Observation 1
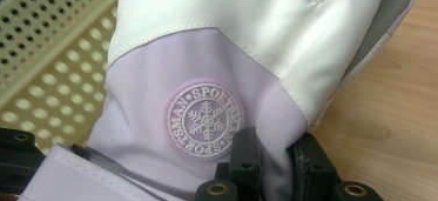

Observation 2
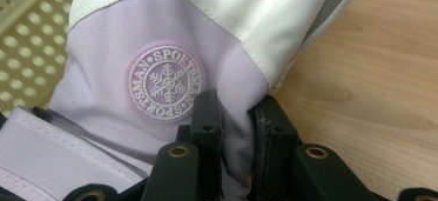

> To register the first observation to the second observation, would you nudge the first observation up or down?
up
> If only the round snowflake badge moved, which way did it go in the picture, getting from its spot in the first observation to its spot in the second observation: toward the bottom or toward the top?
toward the top
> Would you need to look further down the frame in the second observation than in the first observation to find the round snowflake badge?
no
